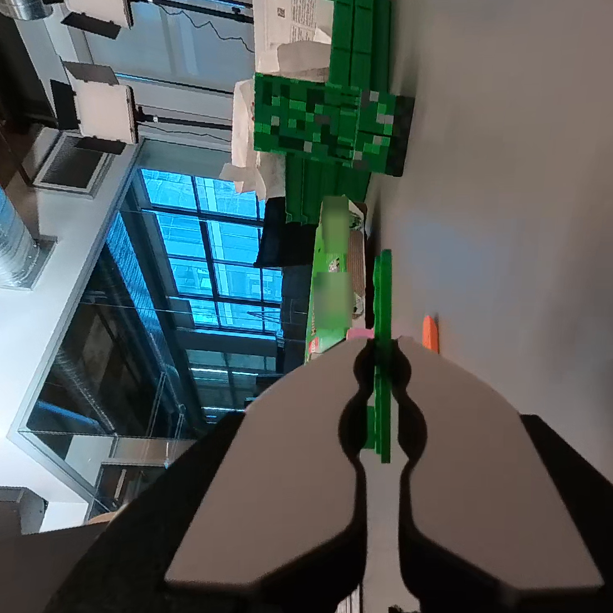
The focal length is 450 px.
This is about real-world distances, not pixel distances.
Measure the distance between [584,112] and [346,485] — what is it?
0.138 meters

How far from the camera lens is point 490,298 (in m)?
0.194

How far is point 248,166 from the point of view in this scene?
2.327ft

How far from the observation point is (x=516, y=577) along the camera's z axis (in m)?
0.055

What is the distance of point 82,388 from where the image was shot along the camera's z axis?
452.9 cm

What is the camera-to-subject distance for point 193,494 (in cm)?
7.7

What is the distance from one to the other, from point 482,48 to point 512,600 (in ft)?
0.897

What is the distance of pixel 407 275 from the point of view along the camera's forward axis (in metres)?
0.375

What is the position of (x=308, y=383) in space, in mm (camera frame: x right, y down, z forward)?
(1, 19, 104)

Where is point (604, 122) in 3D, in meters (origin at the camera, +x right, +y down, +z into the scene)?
(0.088, -0.053, 0.127)

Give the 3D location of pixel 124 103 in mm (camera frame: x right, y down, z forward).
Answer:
(-677, -763, 2048)

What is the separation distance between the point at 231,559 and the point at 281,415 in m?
0.034

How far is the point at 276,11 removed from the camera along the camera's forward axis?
0.709 metres

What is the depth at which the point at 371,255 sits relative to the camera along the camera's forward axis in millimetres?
623

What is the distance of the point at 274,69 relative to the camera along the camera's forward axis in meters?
0.631
